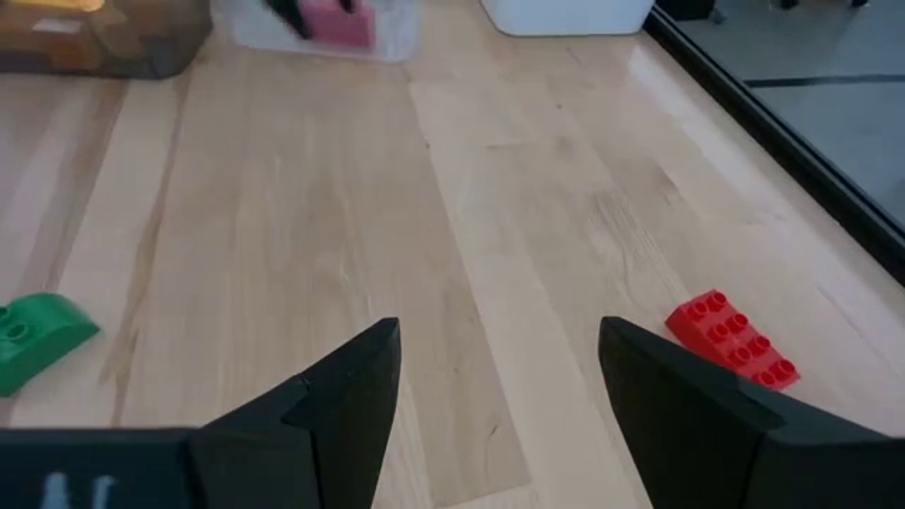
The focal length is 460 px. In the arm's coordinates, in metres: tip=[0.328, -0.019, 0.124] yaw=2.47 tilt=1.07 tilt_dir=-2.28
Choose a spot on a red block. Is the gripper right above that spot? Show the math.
Red block: pixel (733, 340)
Where the gripper would land: (461, 482)
Gap right in the image: about 0.147 m
Gap up in the image: about 0.069 m
Image right, in the arm's axes = (cos(yaw), sin(yaw)) = (cos(2.47), sin(2.47)) = (-0.783, 0.622)
Image up, in the arm's axes = (-sin(yaw), cos(yaw)) = (-0.622, -0.783)
Move = gap right * image right + gap up * image up = 0.147 * (-0.783, 0.622) + 0.069 * (-0.622, -0.783) = (-0.158, 0.037) m
Goal = tip + move = (0.328, -0.019) + (-0.158, 0.037) = (0.170, 0.018) m
Distance to move = sqrt((-0.158)^2 + 0.037^2) = 0.162 m
Lined up (within 0.02 m)? 0.162 >= 0.02, so no
